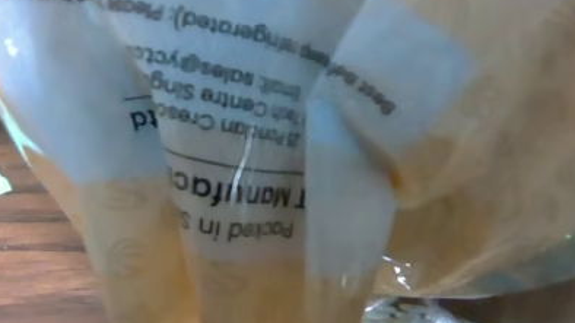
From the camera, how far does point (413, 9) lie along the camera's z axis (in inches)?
1.96

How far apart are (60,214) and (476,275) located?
94mm

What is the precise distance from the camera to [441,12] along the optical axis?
50 mm

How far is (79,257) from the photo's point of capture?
0.116 meters

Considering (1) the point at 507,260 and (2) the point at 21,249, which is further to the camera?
(2) the point at 21,249

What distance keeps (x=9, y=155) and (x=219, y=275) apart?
0.081m

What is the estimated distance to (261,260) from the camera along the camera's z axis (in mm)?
55

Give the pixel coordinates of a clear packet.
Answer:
[285,151]

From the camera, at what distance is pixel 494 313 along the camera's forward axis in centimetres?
10.0

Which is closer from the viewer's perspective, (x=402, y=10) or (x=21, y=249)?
(x=402, y=10)

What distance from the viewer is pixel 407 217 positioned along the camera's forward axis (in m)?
0.064

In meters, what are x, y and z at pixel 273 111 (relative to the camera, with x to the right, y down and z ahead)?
(-0.001, -0.005, 0.052)

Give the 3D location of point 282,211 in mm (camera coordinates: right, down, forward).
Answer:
(-1, 6, 54)

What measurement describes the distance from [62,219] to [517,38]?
104mm

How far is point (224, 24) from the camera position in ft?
0.168

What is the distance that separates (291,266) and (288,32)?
2.6 cm

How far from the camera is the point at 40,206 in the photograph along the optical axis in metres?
0.114

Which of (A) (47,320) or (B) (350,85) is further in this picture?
(A) (47,320)
